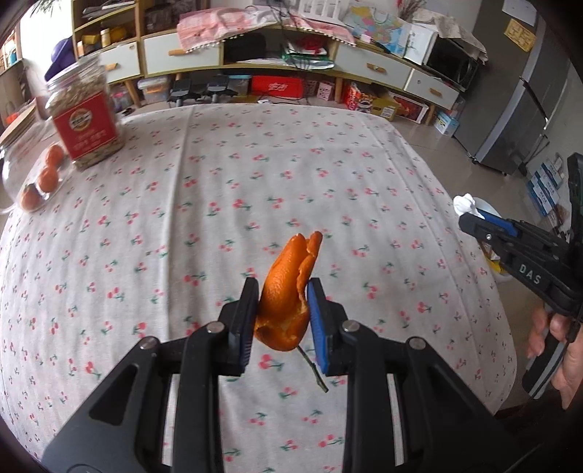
Q: What is the true 3D distance from the surface at [279, 142] to the surface at [311, 37], in centimeters? Reply in plain English.
A: ~101.9 cm
Q: What is the distance between the camera and the surface at [293, 284], in centimeters? Reply in plain English.
A: About 11.1 cm from the camera.
Q: Need depth of the surface at [117, 358] from the camera. Measure in centimeters. Reply in plain English.
A: About 12.0 cm.
